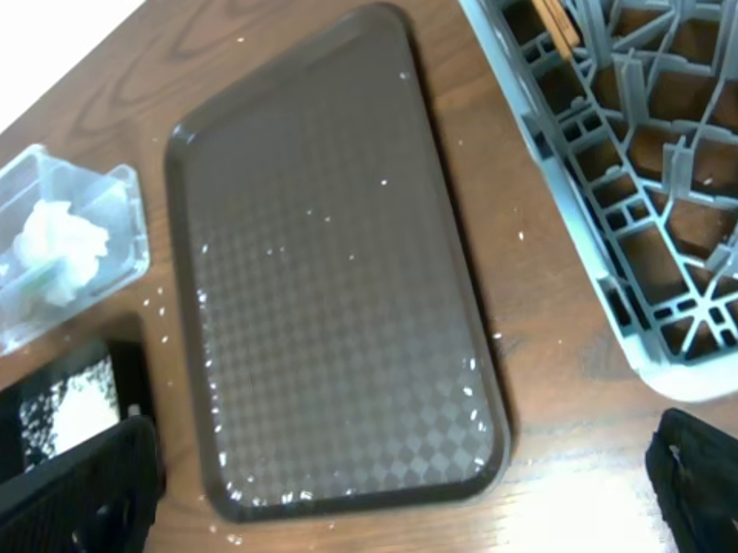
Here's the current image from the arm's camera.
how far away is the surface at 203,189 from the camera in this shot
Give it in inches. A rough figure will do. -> The camera is 21 inches from the surface at 203,189.
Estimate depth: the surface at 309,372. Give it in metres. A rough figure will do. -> Approximately 0.43 metres.
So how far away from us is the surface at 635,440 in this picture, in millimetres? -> I'd say 298 millimetres.
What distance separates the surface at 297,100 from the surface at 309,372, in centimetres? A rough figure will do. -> approx 25 centimetres
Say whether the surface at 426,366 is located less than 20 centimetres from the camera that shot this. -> No.
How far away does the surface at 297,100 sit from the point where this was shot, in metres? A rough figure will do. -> About 0.47 metres from the camera.
